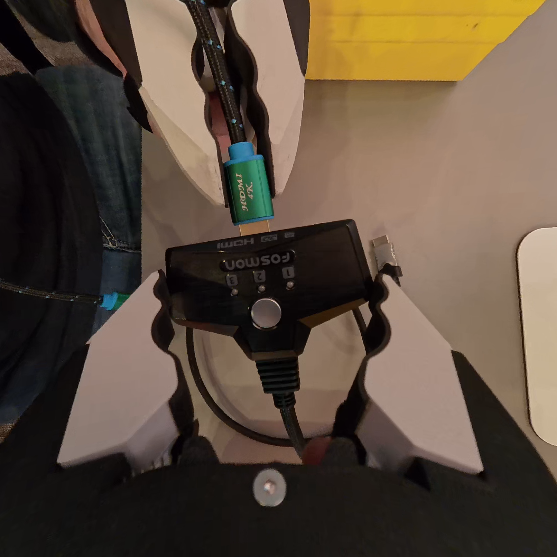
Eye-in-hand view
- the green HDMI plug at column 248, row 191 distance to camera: 13 cm
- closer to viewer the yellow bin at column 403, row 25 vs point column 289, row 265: Point column 289, row 265
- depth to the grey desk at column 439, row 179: 32 cm
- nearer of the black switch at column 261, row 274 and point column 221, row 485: Point column 221, row 485
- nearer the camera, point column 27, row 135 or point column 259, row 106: Point column 259, row 106
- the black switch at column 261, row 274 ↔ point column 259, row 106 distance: 7 cm
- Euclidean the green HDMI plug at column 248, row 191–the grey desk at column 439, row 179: 28 cm
